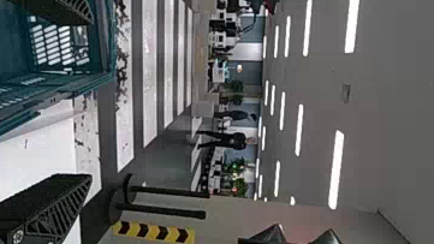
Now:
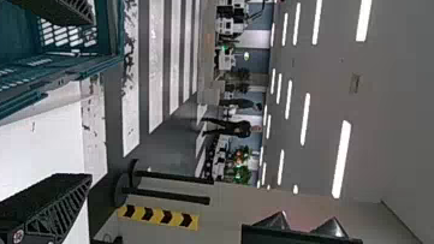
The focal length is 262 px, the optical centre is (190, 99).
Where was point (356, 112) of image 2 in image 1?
[348, 122]
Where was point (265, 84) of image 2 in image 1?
[258, 96]
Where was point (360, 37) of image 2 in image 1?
[348, 48]
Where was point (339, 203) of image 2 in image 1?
[335, 214]
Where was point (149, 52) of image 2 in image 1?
[143, 66]
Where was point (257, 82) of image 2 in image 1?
[251, 94]
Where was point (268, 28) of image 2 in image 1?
[260, 40]
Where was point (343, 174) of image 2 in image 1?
[338, 184]
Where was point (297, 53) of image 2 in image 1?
[289, 64]
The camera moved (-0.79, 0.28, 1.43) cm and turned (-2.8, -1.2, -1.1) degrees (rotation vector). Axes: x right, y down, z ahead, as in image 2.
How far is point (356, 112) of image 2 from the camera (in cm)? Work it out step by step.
Same point in image 1: (348, 122)
Lens distortion: small
Without the rotation = (348, 122) rotated by (2.8, 1.2, 1.1) degrees = (355, 112)
Disparity in x = 355 − 356 = -1 px, too small to triangulate
Depth by eye ≈ 358.7 cm
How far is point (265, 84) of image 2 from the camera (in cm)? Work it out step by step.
Same point in image 1: (258, 96)
Lens distortion: small
Without the rotation = (258, 96) rotated by (2.8, 1.2, 1.1) degrees = (264, 84)
Disparity in x = 264 − 265 = -1 px, too small to triangulate
Depth by eye ≈ 1387.6 cm
